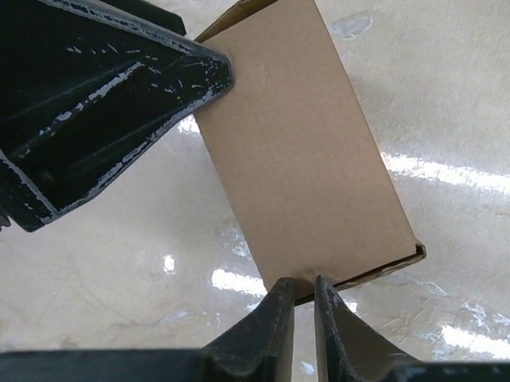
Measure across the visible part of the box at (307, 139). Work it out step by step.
Actual size ≈ 5.9 cm
Edges: (221, 177), (363, 116)
Apparent size = sqrt((363 - 221)^2 + (177 - 116)^2) = 155 px
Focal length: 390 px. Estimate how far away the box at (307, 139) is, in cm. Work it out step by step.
Distance from the camera = focal length * actual size / apparent size = 390 * 5.9 / 155 = 14.8 cm
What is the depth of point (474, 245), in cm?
23.4
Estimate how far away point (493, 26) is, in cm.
22.2
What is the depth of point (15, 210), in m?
0.108
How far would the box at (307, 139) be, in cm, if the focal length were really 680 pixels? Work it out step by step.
Distance from the camera = focal length * actual size / apparent size = 680 * 5.9 / 155 = 25.9 cm
